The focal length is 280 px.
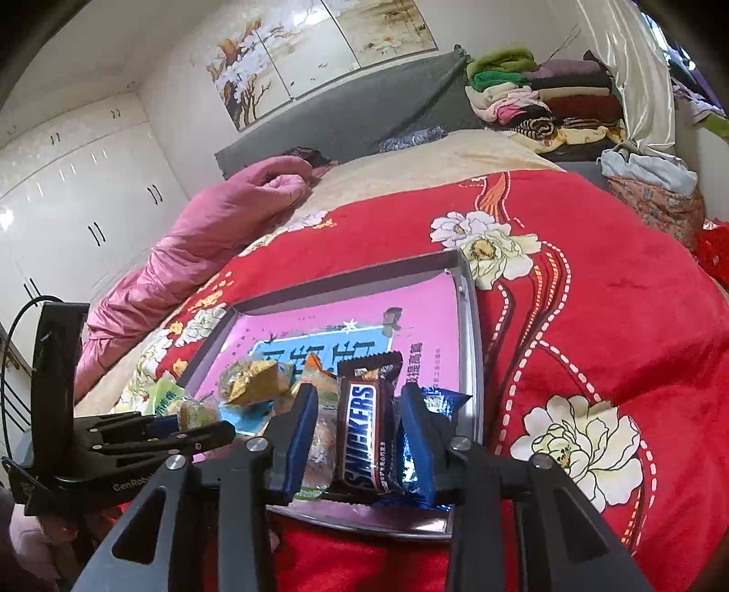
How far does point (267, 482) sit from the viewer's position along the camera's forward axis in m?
0.061

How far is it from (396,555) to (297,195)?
3.719ft

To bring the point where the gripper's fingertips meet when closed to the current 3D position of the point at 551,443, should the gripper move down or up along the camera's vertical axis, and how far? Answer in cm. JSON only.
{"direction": "down", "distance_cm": 3.6}

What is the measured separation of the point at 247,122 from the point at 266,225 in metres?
1.828

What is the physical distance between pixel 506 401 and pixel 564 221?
24.2 centimetres

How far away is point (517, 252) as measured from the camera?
0.242 metres

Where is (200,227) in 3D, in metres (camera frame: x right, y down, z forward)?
(-0.468, -0.267, 0.687)

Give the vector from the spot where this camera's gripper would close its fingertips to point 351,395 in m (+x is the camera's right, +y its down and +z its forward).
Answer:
(-0.006, 0.004, 0.014)

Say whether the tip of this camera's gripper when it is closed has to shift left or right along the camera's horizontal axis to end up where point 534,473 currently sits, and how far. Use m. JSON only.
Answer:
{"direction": "right", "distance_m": 0.046}

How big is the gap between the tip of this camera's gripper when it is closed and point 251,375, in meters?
0.067

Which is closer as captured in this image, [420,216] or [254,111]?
[420,216]

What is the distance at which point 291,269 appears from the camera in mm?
446

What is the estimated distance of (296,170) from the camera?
1.241 metres

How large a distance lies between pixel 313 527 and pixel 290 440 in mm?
95

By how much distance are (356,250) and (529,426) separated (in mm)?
334

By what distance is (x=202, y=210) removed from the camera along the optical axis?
2.311 feet

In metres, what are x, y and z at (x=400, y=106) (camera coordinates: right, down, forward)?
(0.263, -1.431, 1.478)

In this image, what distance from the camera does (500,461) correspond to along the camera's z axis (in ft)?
0.219

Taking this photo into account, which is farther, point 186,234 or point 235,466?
point 186,234

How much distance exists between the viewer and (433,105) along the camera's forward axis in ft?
4.621

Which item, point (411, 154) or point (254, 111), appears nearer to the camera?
point (411, 154)

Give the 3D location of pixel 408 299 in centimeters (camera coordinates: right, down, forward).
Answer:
(4.3, -1.7, 25.3)

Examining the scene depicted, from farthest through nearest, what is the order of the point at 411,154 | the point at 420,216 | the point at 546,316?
the point at 411,154 > the point at 420,216 > the point at 546,316

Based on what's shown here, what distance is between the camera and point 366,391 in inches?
5.52

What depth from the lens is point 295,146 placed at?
5.914 feet

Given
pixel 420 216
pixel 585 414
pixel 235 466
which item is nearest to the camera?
pixel 235 466

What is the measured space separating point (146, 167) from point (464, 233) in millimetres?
3122
